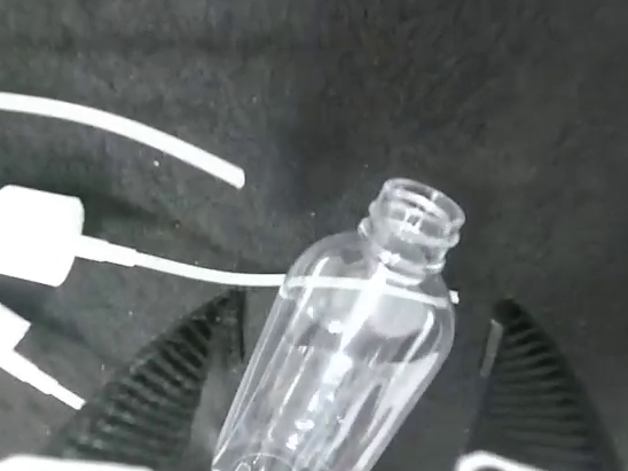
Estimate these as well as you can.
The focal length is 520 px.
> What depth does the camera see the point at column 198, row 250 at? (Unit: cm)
The point at column 198, row 250 is at a depth of 14.0 cm.
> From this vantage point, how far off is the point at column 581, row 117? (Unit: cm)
The camera is separated from the point at column 581, row 117 by 12.1 cm.
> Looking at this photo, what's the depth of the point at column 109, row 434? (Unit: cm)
The z-distance from the camera to the point at column 109, row 434 is 8.5 cm.
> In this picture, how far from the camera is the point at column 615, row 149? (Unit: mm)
The point at column 615, row 149 sits 125 mm from the camera.
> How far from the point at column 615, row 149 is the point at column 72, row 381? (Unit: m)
The actual distance between the point at column 72, row 381 and the point at column 615, row 149 is close to 0.165 m.
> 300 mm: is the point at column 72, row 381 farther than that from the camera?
No
